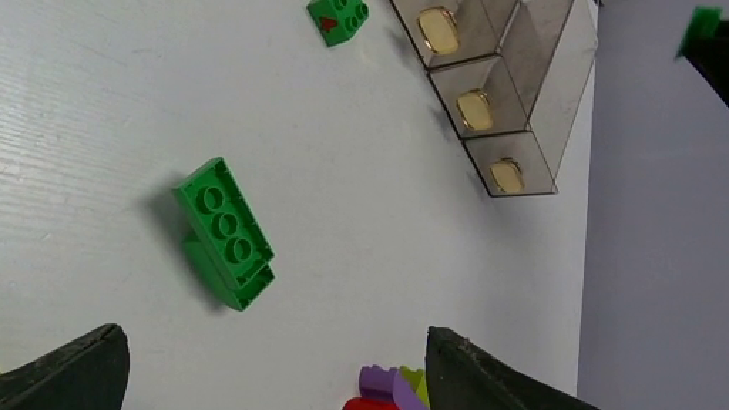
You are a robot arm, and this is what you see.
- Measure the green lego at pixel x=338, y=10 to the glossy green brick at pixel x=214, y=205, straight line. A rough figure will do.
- 17cm
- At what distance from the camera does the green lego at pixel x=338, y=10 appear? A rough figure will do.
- I'd say 37cm.
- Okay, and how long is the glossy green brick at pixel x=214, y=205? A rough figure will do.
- Best guess, 7cm.
